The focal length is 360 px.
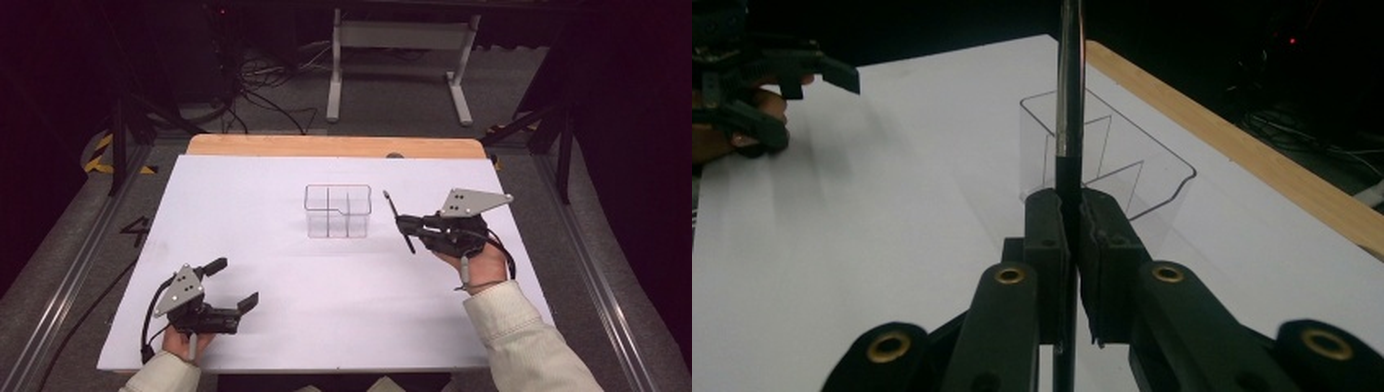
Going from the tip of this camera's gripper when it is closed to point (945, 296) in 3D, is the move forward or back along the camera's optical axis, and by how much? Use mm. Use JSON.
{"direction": "forward", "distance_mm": 154}

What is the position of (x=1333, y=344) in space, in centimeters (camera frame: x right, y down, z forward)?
(4.4, 2.2, 5.3)

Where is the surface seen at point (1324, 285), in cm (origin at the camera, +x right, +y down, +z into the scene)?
(23.6, 7.4, 29.0)

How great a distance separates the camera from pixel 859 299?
10.27 inches

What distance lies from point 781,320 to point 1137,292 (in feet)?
0.91

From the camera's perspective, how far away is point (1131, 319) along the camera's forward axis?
7.3 centimetres

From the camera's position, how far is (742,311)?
25.0cm

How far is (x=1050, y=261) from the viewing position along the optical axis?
72 mm

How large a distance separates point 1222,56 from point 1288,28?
44.5 centimetres

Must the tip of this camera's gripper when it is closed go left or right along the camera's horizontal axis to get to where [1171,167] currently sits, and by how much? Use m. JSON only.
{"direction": "right", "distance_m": 0.082}

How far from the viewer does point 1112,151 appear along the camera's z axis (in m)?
0.29

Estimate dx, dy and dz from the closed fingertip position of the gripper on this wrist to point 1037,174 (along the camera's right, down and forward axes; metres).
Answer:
(-0.009, -0.024, 0.179)

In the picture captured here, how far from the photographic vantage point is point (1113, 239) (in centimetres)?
7.4

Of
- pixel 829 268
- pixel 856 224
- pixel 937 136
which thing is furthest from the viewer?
pixel 937 136

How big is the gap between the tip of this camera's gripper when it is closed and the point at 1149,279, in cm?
4.8

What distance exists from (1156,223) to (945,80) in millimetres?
388

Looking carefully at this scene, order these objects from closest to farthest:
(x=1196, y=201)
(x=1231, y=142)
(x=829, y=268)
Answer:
(x=829, y=268) → (x=1196, y=201) → (x=1231, y=142)

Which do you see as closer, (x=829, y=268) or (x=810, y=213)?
(x=829, y=268)

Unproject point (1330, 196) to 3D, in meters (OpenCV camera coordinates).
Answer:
(0.331, 0.001, 0.396)

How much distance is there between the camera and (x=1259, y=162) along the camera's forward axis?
434mm

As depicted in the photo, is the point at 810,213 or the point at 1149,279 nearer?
the point at 1149,279

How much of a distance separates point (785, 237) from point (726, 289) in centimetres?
5.3

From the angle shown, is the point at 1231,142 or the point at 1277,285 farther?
the point at 1231,142

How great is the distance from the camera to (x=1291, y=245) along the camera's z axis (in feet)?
1.04

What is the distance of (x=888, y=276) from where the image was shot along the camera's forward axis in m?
0.28

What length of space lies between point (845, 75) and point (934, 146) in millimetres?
108
